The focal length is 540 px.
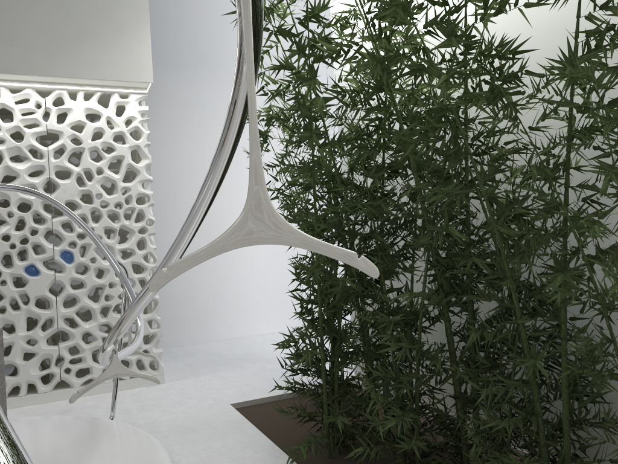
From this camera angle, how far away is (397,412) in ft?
9.71

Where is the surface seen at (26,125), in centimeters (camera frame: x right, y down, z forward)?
(-291, -110, 552)

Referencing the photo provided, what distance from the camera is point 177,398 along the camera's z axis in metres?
5.09

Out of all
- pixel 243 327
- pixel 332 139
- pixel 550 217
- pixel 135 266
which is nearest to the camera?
pixel 550 217

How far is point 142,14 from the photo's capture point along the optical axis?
213 inches

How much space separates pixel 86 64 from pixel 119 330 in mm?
3680

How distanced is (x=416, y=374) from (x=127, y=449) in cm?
190

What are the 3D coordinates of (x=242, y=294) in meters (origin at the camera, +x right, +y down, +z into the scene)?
(-1.05, 0.99, 8.46)

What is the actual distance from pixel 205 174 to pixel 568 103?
22.9 feet

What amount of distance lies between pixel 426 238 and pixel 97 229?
390 centimetres

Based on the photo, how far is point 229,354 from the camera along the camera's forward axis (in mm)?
7066

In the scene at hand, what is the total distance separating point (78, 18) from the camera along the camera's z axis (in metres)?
5.15

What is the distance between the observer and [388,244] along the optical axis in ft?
10.9

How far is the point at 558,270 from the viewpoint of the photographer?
7.83 feet

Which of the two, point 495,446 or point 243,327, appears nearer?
point 495,446

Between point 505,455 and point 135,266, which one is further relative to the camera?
point 135,266

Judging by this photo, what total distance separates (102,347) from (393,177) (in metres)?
2.06

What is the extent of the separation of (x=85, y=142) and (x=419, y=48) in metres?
3.72

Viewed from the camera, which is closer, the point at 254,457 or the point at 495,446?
the point at 495,446

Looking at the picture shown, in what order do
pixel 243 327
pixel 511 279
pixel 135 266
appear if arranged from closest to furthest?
1. pixel 511 279
2. pixel 135 266
3. pixel 243 327

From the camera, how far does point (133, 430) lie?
3.79m

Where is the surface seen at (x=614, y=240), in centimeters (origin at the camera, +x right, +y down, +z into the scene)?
(156, 4, 273)

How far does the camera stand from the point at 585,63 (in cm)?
185
